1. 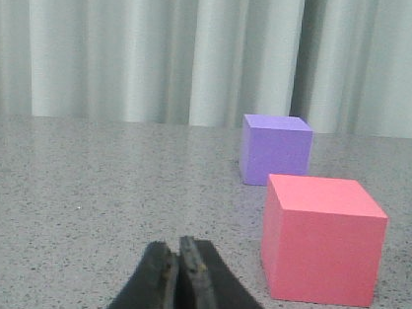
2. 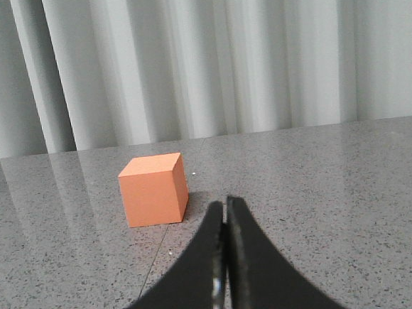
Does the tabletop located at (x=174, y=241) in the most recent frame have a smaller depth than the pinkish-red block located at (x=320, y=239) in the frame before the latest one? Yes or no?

No

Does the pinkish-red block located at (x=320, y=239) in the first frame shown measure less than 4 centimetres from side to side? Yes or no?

No

